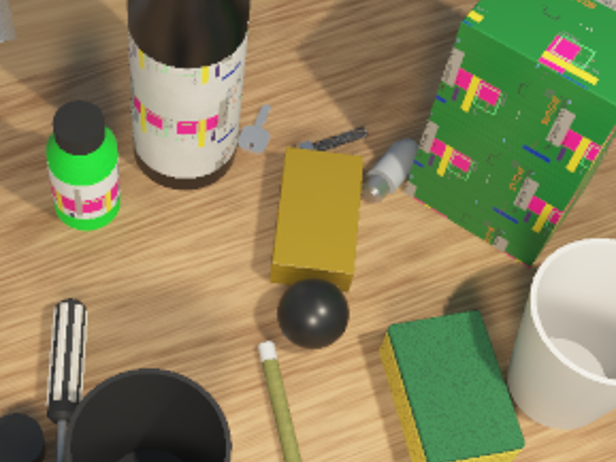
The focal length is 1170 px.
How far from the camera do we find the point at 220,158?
739 millimetres

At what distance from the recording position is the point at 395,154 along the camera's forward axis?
2.493 ft

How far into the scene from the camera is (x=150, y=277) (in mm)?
719

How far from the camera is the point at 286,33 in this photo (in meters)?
0.83
